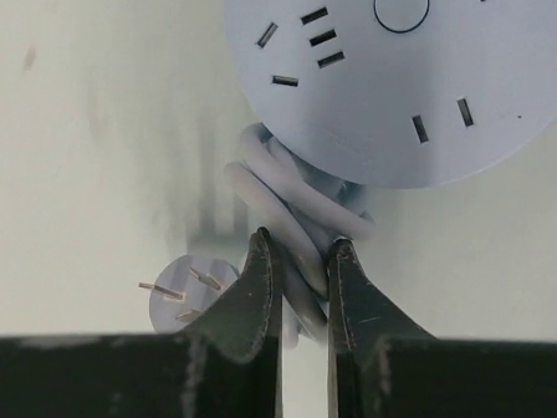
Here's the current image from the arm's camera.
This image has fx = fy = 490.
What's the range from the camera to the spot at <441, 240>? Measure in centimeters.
About 17.9 cm.

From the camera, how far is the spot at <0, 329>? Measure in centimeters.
Maybe 25.8 cm.

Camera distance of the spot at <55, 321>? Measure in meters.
Depth: 0.246 m.

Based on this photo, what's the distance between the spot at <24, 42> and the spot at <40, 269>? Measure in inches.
About 4.0 in.

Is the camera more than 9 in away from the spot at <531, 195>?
no

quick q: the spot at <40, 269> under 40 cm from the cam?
yes

